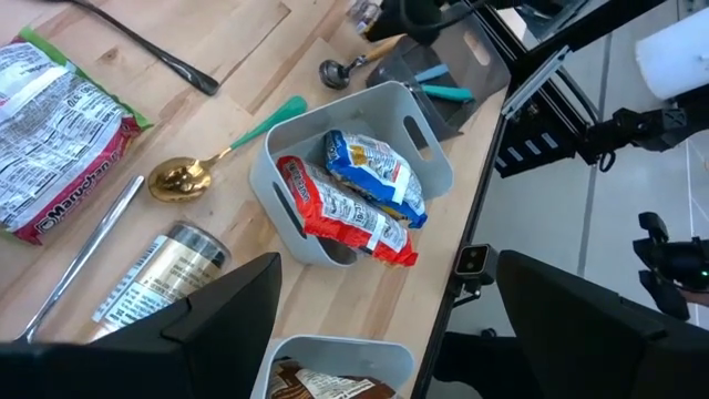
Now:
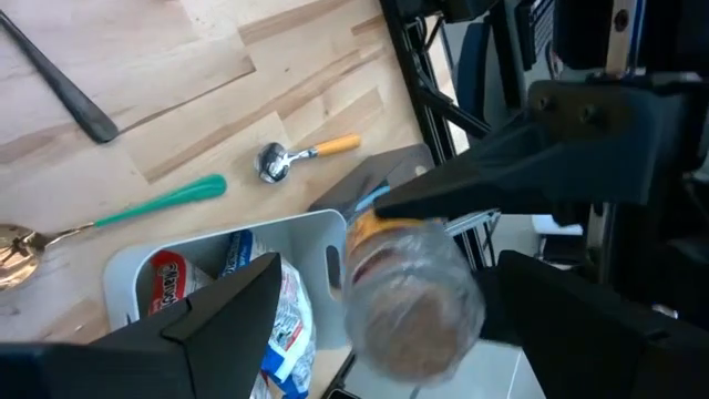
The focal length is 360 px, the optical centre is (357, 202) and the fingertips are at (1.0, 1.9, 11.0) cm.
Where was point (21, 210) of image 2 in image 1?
[187, 148]
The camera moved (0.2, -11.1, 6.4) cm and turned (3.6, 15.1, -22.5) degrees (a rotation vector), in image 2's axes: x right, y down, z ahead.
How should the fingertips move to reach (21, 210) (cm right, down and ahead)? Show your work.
Match in image 1: (187, 148)
Lens distortion: small
Corrected for the turn = (187, 148) rotated by (-3.6, -15.1, 22.5) degrees = (95, 73)
Disparity in y = 73 − 210 = -137 px
Pixels from centre = 73 − 202 = -129 px
Depth = (focal length × move down − pixels from centre × move ahead) ÷ disparity = (360 × (-11.1) − (-129) × 6.4) ÷ (-137) = (-3996 − (-825.6)) ÷ (-137) = -3170.4 ÷ (-137) = 23.1 cm
Right of the camera ≈ -21.9 cm
Down from the camera ≈ 0.5 cm
Offset = (right, down, depth) − fingertips = (-21.9, 0.5, 23.1) − (1.0, 1.9, 11.0) = (-22.9, -1.4, 12.1) cm
If I closed now, would that point be between the fingertips? no
